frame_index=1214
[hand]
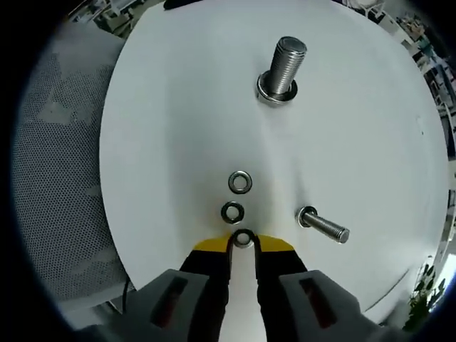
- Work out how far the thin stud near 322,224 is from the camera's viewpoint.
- 8.2 cm.
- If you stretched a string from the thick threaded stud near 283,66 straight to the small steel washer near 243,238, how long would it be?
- 13.8 cm.
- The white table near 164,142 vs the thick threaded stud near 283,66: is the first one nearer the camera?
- No.
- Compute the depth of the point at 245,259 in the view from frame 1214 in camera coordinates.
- 12.1 cm.
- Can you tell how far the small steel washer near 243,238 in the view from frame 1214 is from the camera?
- 12.2 cm.
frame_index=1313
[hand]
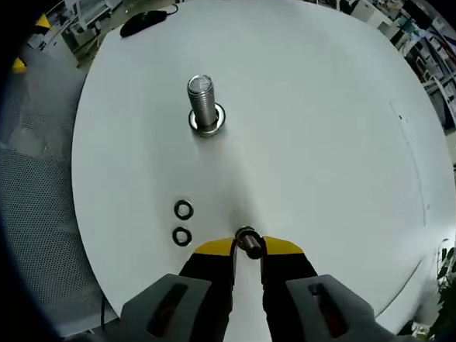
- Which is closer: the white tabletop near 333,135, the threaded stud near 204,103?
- The threaded stud.
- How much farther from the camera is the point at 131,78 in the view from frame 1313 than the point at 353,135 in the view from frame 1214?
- 5.8 cm.
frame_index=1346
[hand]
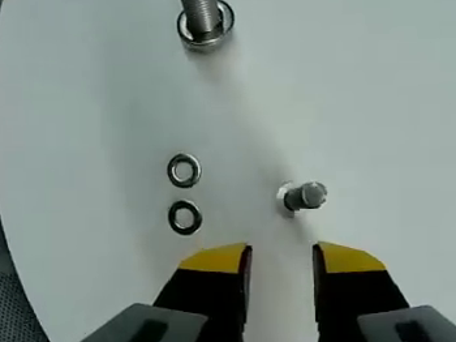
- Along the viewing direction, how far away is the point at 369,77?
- 15.1 cm.
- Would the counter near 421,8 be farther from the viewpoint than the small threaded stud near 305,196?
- Yes.
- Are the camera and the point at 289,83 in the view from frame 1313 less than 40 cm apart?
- Yes.
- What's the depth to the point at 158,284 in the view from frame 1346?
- 14.9 cm.
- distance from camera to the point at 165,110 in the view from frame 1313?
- 17.1 cm.
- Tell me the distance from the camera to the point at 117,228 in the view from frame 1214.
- 12.5 cm.
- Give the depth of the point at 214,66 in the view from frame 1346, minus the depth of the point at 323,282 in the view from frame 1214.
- 11.6 cm.
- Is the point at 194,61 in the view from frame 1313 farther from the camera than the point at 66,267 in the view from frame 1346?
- Yes.
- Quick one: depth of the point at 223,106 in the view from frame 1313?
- 17.1 cm.
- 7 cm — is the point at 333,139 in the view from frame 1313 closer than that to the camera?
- No.
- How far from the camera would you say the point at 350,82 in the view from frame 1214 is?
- 13.0 cm.
